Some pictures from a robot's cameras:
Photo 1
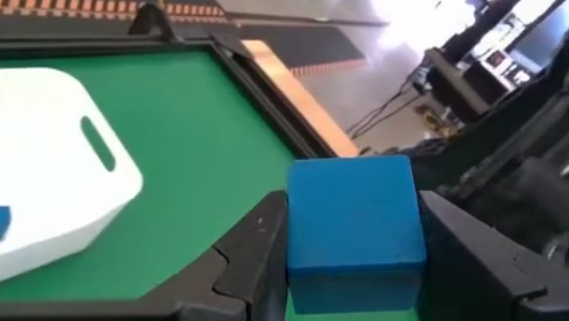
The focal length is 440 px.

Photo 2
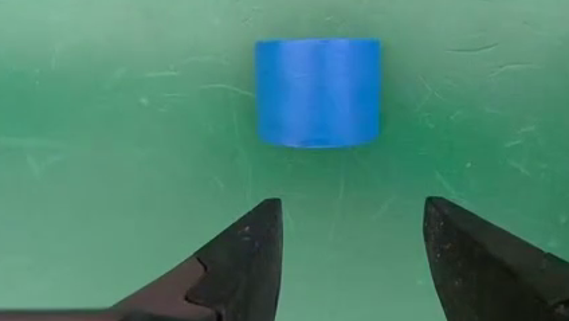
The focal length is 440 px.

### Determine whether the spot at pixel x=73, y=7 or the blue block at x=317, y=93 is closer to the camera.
blue block at x=317, y=93

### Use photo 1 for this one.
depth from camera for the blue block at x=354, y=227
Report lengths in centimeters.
9.3

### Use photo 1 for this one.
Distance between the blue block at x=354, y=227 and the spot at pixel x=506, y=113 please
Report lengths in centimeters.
44.4

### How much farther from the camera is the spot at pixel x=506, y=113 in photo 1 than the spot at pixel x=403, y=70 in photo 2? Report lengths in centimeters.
33.7

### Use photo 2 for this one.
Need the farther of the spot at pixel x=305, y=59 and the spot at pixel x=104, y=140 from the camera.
spot at pixel x=104, y=140

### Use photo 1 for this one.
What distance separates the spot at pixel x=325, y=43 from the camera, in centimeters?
340.2

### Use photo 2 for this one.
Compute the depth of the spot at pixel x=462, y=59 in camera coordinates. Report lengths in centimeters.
12.8

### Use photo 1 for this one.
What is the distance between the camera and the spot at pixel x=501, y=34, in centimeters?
96.8

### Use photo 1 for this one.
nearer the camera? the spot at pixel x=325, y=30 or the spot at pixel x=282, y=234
spot at pixel x=282, y=234

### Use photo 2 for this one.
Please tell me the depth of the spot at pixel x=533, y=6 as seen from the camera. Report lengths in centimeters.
12.3

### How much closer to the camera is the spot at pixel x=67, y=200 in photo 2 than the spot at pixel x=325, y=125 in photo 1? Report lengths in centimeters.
60.5

